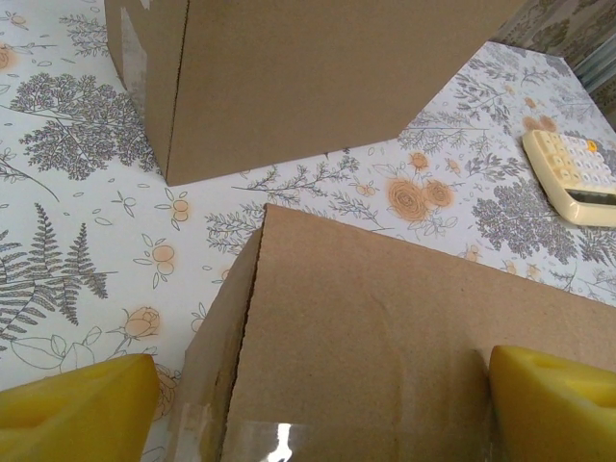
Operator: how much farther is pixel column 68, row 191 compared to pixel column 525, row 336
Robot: 0.128 m
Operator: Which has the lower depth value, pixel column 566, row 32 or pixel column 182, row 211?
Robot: Pixel column 182, row 211
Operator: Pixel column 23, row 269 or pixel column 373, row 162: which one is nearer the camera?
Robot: Pixel column 23, row 269
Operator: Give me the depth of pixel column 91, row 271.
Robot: 0.217 m
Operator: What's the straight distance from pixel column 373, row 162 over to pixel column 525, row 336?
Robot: 0.263 m
